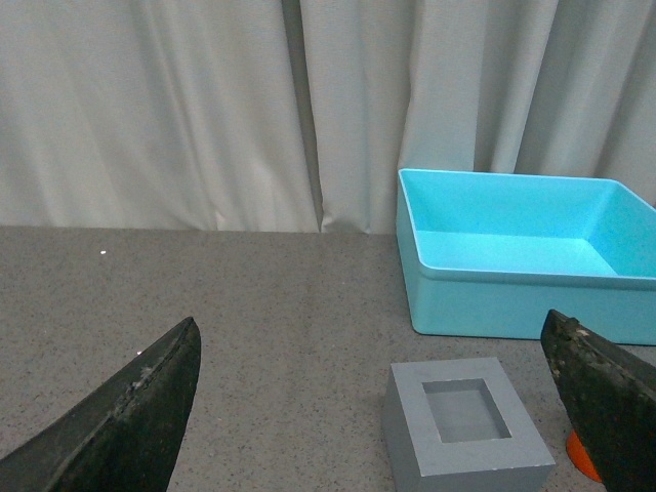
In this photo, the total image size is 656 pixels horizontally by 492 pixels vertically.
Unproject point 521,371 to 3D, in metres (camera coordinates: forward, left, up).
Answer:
(0.424, -0.203, -0.125)

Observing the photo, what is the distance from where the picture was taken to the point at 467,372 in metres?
0.324

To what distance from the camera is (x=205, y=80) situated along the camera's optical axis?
52.8cm

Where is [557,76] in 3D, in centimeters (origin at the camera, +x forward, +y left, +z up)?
(54.3, -30.8, 23.6)

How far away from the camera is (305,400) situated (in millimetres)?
390

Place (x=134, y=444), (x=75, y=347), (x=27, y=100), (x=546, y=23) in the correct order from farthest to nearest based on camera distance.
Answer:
(x=27, y=100), (x=546, y=23), (x=75, y=347), (x=134, y=444)

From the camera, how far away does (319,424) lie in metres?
0.368

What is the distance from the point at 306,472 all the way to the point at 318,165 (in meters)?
0.388

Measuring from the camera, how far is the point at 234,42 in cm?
50.1

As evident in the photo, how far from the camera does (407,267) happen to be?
1.644 feet

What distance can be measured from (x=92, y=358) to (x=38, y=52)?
0.384 m

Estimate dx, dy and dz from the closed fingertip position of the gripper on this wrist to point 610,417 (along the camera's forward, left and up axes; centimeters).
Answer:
(-2.3, -4.5, -1.4)

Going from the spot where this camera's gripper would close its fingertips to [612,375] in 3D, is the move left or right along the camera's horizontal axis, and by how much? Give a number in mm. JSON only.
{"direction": "right", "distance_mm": 45}

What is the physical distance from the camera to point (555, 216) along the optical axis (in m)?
0.626

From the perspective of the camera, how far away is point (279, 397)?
392 millimetres

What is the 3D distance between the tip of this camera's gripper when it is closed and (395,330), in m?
0.381

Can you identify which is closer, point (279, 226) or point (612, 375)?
point (612, 375)

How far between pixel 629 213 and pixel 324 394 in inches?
19.24

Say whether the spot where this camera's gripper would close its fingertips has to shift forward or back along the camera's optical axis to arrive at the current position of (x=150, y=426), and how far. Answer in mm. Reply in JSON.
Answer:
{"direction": "back", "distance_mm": 27}

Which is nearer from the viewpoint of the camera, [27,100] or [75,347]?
[75,347]

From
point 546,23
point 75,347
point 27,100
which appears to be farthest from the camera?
point 27,100

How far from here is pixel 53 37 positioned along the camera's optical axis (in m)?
0.490

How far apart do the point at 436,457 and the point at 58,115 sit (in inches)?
23.93

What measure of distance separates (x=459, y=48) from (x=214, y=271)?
1.373 feet

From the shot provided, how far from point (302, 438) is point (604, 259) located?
0.513 meters

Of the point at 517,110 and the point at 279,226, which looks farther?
the point at 279,226

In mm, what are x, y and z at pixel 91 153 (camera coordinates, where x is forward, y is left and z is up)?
(576, 334, 141)
